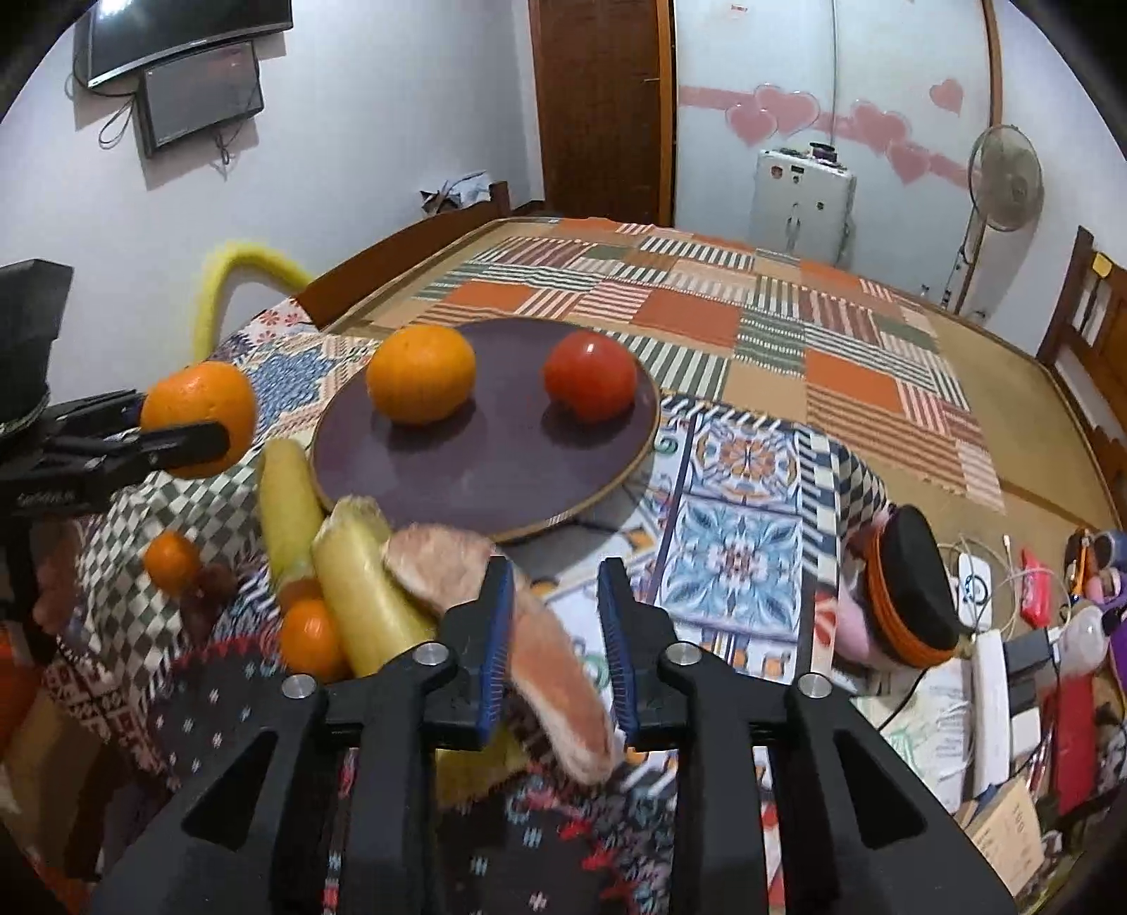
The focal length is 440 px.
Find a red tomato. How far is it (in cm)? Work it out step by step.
Position in the image: (589, 369)
Opposite edges: (555, 348), (629, 405)
Apparent size = √((629 - 555)² + (405 - 348)²) = 93 px
Real size ≈ 4.8 cm
Distance from the camera = focal length · real size / apparent size = 440 · 4.8 / 93 = 22.7 cm
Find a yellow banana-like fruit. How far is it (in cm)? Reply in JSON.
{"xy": [291, 516], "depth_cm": 17.1}
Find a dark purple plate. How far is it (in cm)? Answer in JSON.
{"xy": [511, 465], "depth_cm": 22.1}
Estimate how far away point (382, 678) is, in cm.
6.8
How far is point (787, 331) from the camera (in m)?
0.674
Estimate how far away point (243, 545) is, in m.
0.202
